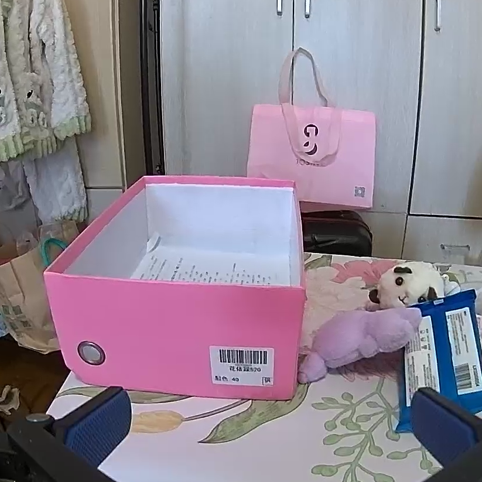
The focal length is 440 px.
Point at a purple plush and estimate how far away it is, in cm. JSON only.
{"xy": [354, 335], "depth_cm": 36.7}
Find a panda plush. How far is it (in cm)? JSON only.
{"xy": [415, 283], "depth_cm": 43.0}
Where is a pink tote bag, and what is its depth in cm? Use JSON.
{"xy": [314, 147], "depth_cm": 104.5}
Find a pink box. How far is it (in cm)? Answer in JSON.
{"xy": [181, 293], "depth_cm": 30.8}
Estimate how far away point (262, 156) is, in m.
1.055
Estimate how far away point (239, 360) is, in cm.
33.6
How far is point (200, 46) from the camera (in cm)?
101.9
